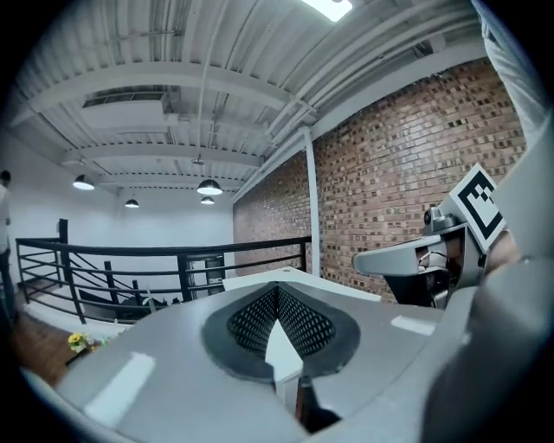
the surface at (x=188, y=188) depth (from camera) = 17 feet.
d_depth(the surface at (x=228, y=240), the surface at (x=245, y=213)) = 5 feet.
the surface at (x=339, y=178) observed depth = 5 feet.
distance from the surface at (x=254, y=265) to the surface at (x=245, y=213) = 11 feet.
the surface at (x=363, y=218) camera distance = 4 feet.
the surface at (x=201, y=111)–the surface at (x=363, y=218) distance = 7 feet.
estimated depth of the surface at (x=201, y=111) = 4 feet.
